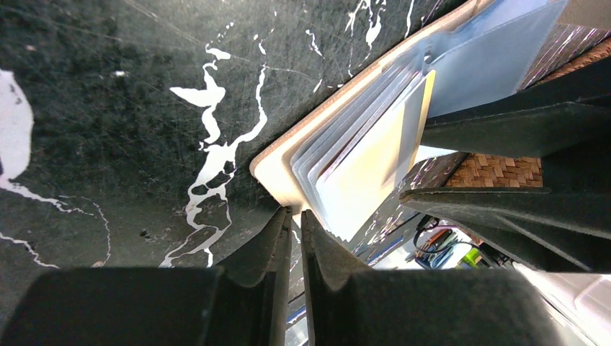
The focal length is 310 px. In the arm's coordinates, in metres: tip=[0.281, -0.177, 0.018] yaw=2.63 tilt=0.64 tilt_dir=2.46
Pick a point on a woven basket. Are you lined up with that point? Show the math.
Woven basket: pixel (486, 171)
Going straight down, the gripper lands at: (289, 206)
Error right in the picture ≈ 0.233 m
Error up in the picture ≈ -0.135 m (measured in the arm's xy plane; from this camera angle, the point appears above the landing spot)
Picture right, in the arm's axes = (cos(yaw), sin(yaw)) = (cos(2.63), sin(2.63)) = (-0.872, 0.490)
Picture up, in the arm's axes = (-sin(yaw), cos(yaw)) = (-0.490, -0.872)
Move = error right * picture right + error up * picture up = 0.233 * (-0.872, 0.490) + (-0.135) * (-0.490, -0.872) = (-0.137, 0.232) m
Goal = tip + move = (0.281, -0.177) + (-0.137, 0.232) = (0.144, 0.055) m
Length of the move = sqrt((-0.137)^2 + 0.232^2) = 0.269 m
Lined up (within 0.02 m)? 0.269 >= 0.02, so no
